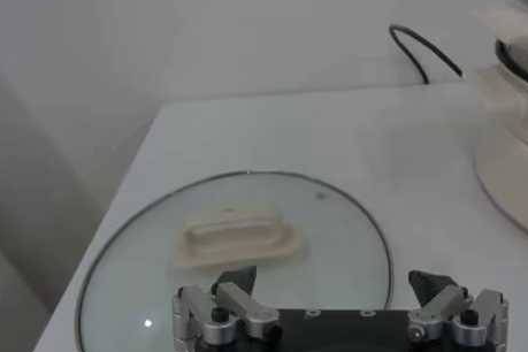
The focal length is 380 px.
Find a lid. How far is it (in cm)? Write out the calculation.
Position in the image: (333, 276)
Endpoints: (78, 334), (366, 212)
Size in the image = sqrt((366 - 78)^2 + (334 - 212)^2) = 313 px
Physical size ≈ 28.5 cm
Depth = focal length * physical size / size in the image = 380 * 28.5 / 313 = 34.6 cm
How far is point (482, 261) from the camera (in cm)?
36.0
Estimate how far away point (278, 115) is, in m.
0.594
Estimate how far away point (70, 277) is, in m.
0.880
